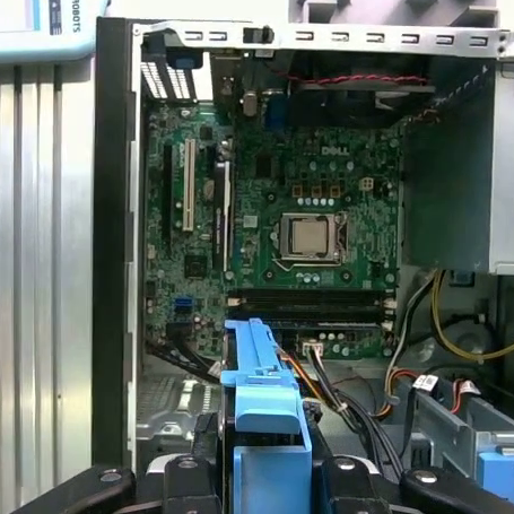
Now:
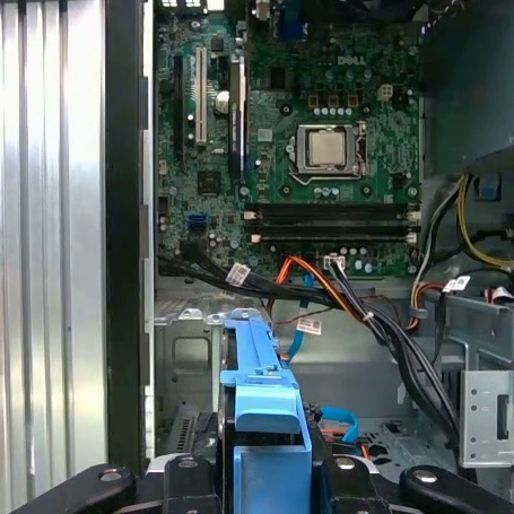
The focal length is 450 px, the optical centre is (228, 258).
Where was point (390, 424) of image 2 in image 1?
hidden
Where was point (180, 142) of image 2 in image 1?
[168, 227]
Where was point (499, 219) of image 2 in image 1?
[473, 303]
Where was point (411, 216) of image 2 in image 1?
[387, 305]
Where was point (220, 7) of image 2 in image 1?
[209, 97]
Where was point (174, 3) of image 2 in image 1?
[164, 95]
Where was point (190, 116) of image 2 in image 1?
[178, 204]
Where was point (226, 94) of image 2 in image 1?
[213, 183]
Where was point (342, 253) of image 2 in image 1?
[321, 338]
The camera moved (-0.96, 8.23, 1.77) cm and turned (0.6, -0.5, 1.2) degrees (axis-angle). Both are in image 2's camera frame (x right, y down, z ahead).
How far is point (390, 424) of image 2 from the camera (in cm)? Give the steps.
Same point in image 1: hidden, so can't triangulate
Depth ≈ 43.2 cm
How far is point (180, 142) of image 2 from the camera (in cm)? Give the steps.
Same point in image 1: (168, 227)
Lens distortion: small
Without the rotation = (168, 227) rotated by (-0.6, 0.5, -1.2) degrees = (171, 233)
Parallax in y = 233 - 142 = 91 px
Pixels from centre = 233 - 258 = -25 px
Depth = (focal length · move down - pixels from centre · move ahead) / parallax = (450 · 8.23 - (-25) · 1.77) / 91 = (3703.5 - (-44.25)) / 91 = 3747.75 / 91 = 41.2 cm
